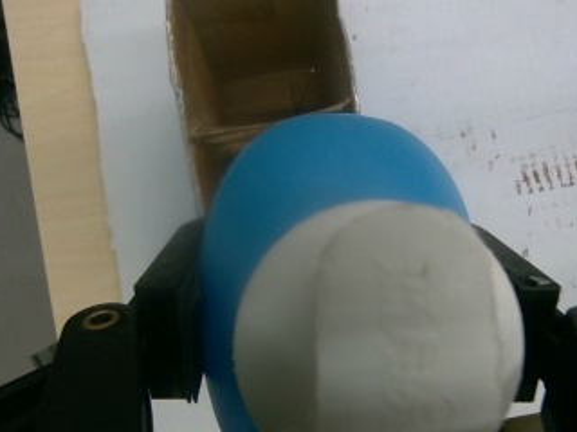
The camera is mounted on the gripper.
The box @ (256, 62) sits 0.366 m from the camera.
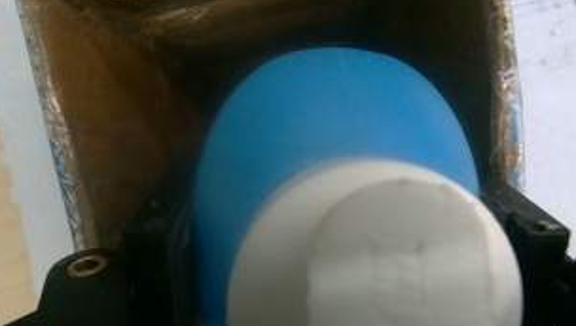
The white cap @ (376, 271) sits 0.055 m from the camera.
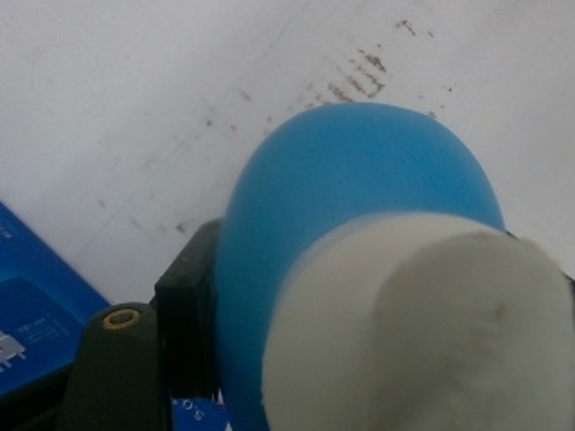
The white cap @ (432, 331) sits 0.053 m from the camera.
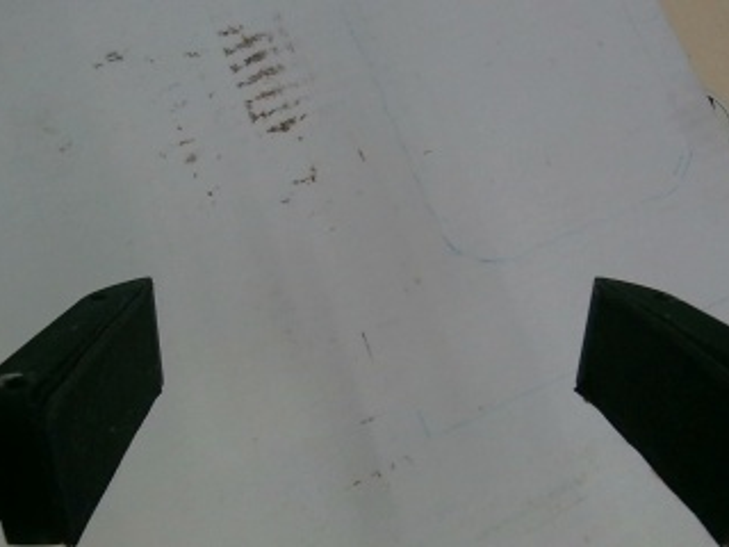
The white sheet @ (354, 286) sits 0.272 m from the camera.
